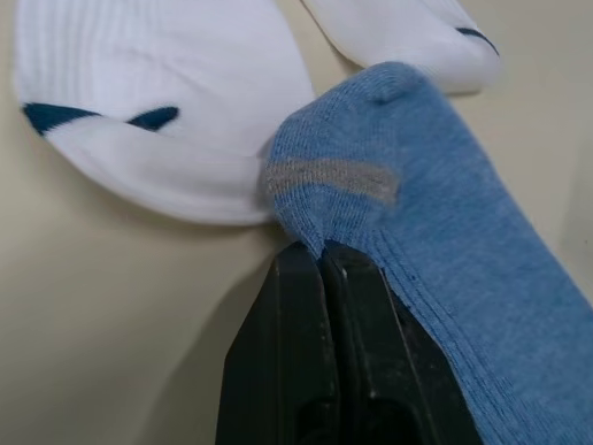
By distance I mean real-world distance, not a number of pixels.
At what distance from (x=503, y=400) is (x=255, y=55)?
0.368 ft

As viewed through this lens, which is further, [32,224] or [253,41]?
[253,41]

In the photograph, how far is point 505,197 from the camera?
13.0cm

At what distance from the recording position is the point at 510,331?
0.106 m

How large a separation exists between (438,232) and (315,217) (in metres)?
0.037

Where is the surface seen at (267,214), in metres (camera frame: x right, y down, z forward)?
(-0.007, -0.002, 0.105)

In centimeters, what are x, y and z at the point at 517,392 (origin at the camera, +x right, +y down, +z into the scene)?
(4.6, 3.5, 9.7)

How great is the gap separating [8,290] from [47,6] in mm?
80

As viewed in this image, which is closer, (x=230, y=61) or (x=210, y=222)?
(x=210, y=222)

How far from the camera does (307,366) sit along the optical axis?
0.196 ft

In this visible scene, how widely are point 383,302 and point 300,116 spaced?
5.1 centimetres

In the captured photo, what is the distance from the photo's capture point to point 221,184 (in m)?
0.099

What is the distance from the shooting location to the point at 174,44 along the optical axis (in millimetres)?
130

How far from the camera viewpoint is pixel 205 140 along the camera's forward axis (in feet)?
0.367

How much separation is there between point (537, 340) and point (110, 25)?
0.137 meters

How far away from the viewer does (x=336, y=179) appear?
0.339ft

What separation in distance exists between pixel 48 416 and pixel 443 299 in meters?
0.085

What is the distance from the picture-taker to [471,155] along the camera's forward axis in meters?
0.129

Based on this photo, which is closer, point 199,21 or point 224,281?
point 224,281

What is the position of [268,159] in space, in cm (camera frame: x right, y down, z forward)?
(-0.6, -1.4, 9.9)

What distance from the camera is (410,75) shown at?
0.124m
